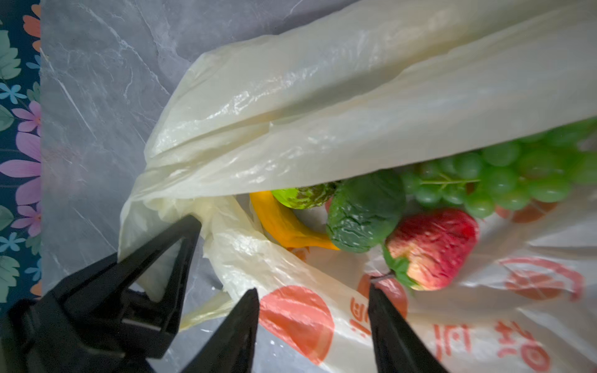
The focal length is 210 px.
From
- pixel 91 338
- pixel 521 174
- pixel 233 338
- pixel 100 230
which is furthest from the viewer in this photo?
pixel 100 230

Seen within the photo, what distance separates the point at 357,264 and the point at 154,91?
0.32m

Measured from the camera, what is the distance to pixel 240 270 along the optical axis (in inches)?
5.85

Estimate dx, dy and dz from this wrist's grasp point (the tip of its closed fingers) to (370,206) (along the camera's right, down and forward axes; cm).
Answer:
(4.3, -3.3, 5.5)

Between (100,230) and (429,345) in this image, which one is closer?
(429,345)

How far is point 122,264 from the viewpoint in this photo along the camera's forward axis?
135mm

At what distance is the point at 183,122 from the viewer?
5.16 inches

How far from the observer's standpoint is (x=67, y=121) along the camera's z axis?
0.33 m

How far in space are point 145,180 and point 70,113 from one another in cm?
34.9

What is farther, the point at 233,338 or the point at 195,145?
the point at 195,145

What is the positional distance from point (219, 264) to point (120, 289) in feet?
0.18

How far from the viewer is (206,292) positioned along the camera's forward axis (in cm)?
25.5

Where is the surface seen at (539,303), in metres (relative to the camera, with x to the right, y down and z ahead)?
(0.150, 0.076, 0.138)

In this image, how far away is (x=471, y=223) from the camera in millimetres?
156

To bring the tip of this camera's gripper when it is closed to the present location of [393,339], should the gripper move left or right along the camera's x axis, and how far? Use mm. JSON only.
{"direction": "right", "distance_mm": 27}

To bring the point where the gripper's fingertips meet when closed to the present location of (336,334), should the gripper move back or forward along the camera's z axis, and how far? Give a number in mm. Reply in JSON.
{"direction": "forward", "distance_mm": 53}

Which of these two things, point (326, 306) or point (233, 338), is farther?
point (326, 306)

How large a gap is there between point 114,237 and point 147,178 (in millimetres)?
258

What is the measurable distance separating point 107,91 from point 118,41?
0.220ft

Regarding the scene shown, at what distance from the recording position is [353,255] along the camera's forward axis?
0.627ft

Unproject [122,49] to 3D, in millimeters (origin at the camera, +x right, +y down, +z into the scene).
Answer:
(-268, -172, 295)

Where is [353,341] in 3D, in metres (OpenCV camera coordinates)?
(0.029, 0.107, 0.148)

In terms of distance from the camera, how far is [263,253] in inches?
6.09

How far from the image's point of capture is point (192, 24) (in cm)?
25.8

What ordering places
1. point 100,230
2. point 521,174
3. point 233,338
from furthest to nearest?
point 100,230 → point 521,174 → point 233,338

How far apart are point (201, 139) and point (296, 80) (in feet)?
0.22

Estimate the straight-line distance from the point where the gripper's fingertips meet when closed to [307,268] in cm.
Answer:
6.3
